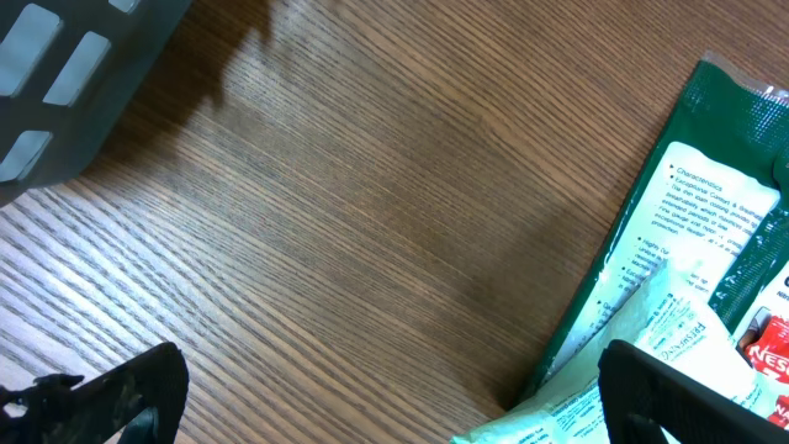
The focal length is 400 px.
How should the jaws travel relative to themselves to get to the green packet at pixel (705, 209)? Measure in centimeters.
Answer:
14 right / 0 up / 9 forward
